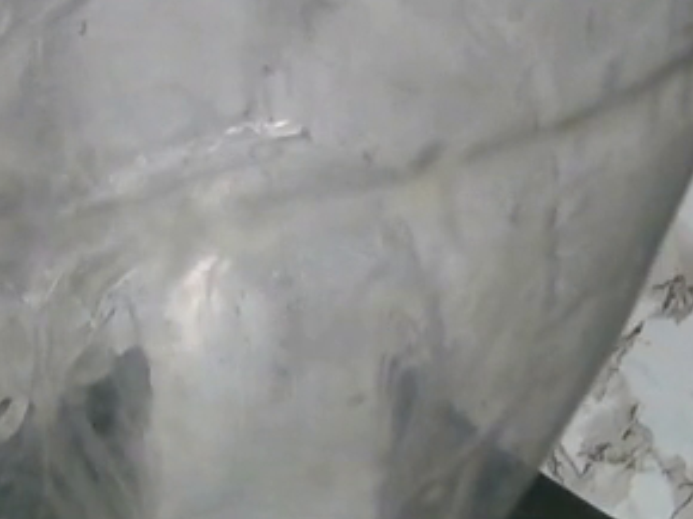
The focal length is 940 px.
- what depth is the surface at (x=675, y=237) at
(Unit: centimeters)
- 33.7 centimeters
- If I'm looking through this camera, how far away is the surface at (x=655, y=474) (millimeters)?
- 294 millimeters
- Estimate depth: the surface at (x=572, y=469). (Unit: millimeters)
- 290 millimeters
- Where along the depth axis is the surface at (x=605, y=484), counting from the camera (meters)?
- 0.289 meters
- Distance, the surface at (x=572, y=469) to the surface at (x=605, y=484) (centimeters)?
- 1.1 centimeters
